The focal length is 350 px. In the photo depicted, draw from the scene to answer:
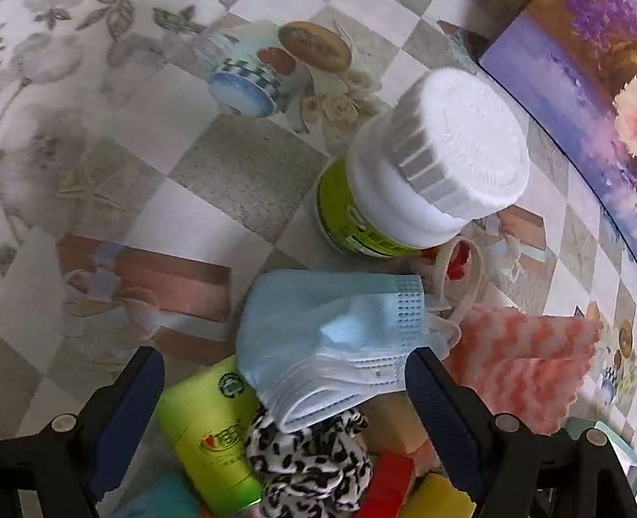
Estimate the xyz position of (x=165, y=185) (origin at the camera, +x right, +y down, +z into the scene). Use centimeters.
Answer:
(-7.6, -3.7, 16.2)

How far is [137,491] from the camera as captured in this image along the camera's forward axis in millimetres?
133

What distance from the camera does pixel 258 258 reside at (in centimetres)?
17.1

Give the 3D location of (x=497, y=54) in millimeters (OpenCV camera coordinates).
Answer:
(158, -172, 236)

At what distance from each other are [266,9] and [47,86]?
15.6cm

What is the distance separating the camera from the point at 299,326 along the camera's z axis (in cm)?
12.7

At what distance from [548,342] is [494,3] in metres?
0.29

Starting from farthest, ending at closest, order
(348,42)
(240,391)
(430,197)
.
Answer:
(348,42) > (240,391) > (430,197)

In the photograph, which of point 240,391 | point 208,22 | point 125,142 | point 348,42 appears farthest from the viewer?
point 348,42

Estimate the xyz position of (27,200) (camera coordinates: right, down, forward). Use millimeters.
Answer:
(-152, -31, 137)

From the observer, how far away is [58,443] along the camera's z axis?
2.17 inches

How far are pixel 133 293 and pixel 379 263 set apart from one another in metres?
0.13

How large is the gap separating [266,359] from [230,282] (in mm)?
56

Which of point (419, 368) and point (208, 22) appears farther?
point (208, 22)

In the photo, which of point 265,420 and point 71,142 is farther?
point 71,142

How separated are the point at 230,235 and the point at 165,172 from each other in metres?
0.05

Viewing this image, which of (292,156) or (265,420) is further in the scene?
(292,156)

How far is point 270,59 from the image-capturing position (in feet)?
0.63

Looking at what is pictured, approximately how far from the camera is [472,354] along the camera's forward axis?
161 millimetres

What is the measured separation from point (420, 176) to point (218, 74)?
0.15m

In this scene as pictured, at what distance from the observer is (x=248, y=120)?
0.594 feet

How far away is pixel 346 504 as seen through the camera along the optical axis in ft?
0.35

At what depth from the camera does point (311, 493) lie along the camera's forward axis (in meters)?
0.10
